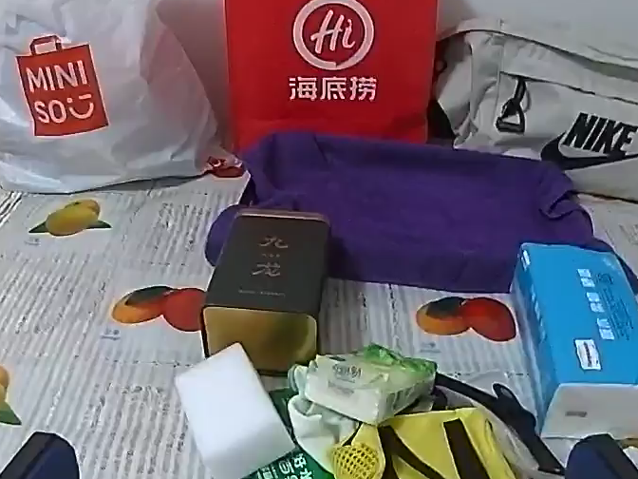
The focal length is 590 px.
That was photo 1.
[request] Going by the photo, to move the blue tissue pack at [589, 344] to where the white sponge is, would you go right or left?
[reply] left
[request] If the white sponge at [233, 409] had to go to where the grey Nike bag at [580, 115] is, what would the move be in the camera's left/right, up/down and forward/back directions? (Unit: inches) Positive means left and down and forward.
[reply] (-13.5, -10.1, +10.4)
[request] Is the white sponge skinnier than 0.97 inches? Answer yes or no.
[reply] no
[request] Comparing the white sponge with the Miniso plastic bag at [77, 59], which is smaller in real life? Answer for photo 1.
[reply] white sponge
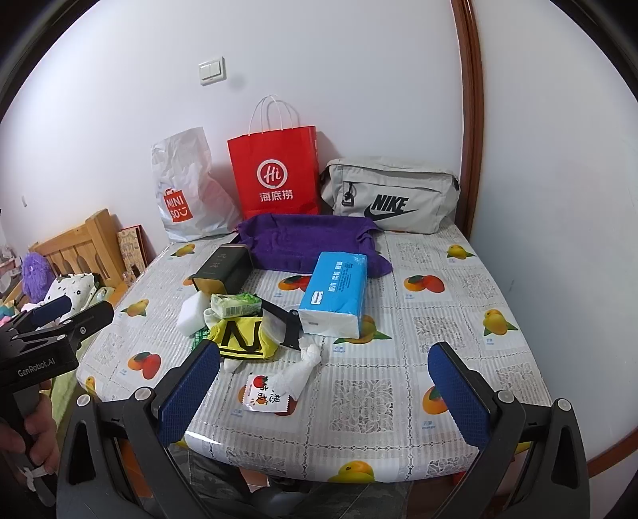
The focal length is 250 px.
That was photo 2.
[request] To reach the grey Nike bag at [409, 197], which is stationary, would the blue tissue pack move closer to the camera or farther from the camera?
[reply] farther
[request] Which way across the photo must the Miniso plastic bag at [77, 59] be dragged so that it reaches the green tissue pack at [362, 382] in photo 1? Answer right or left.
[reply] right
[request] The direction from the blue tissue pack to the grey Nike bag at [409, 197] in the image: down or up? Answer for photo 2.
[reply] up
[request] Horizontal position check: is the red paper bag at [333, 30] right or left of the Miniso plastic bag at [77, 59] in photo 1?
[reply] right
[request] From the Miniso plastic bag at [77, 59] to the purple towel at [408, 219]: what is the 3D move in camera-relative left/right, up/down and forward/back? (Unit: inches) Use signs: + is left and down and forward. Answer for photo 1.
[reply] (-12.4, +5.8, +3.5)
